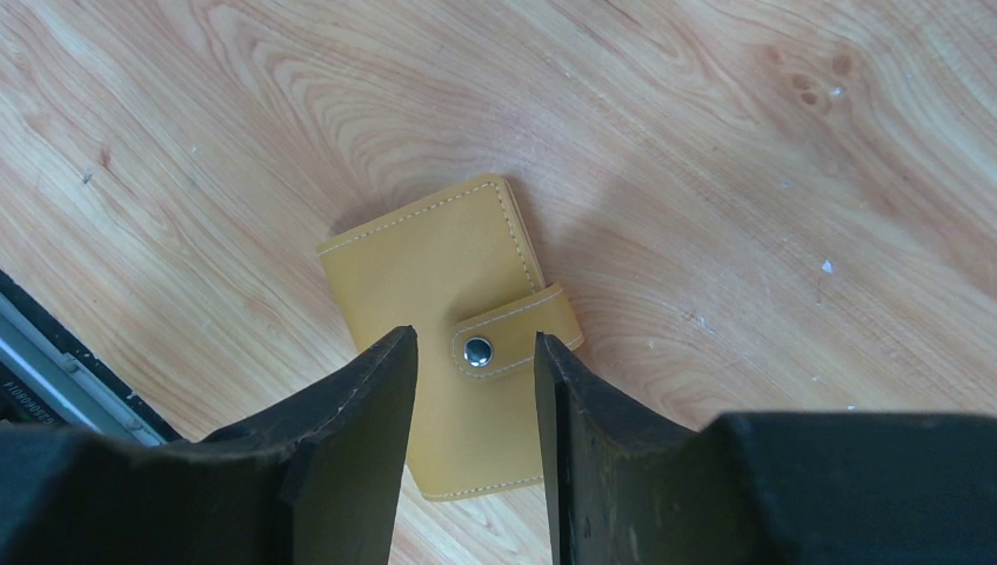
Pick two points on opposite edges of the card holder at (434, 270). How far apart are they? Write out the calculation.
Real size ≈ 10.4 cm
Edge pixels: (411, 205), (531, 483)
Size in the image = sqrt((531 - 411)^2 + (483 - 205)^2) = 303 px
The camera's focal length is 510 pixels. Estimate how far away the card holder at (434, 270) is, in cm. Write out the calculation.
Distance = focal length * real size / size in the image = 510 * 10.4 / 303 = 17.5 cm
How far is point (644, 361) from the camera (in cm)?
17.5
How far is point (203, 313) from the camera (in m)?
0.218
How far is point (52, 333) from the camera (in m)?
0.247
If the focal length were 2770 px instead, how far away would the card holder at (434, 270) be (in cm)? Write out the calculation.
Distance = focal length * real size / size in the image = 2770 * 10.4 / 303 = 95.1 cm
